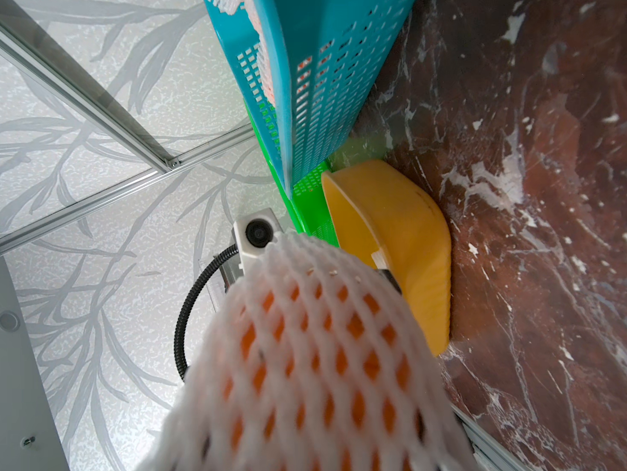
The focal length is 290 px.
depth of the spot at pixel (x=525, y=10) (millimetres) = 122
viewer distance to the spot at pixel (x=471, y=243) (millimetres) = 226
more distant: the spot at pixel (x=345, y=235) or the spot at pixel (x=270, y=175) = spot at pixel (x=270, y=175)
